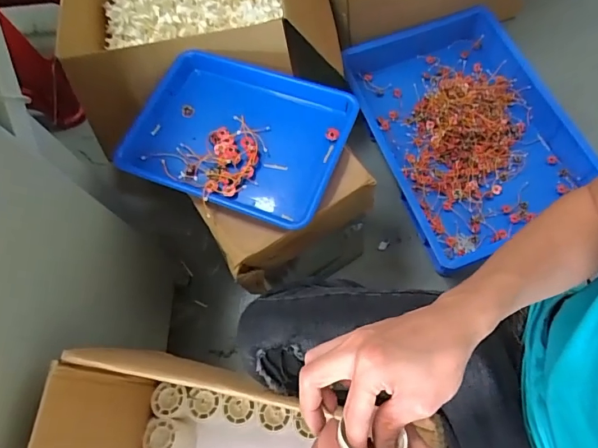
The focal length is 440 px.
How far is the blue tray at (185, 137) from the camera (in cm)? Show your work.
Edges: (147, 100), (334, 167)
Physical size ≈ 32.3 cm
Apparent size = √((334 − 147)² + (167 − 100)²) = 199 px
Depth = focal length × physical size / apparent size = 440 × 32.3 / 199 = 71.4 cm
